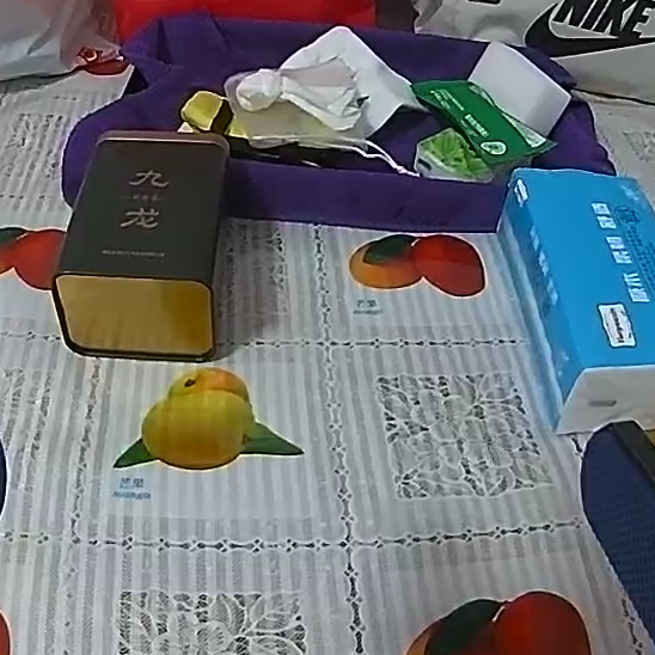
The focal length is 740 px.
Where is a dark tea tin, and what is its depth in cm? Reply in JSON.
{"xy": [142, 248], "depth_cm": 35.0}
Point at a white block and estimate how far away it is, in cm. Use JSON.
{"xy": [519, 79], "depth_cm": 52.7}
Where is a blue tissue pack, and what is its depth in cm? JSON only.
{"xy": [608, 292], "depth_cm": 34.9}
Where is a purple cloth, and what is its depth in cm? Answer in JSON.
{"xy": [306, 202], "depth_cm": 45.6}
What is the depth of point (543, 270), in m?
0.376
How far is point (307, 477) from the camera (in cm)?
32.8
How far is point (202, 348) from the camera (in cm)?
37.4
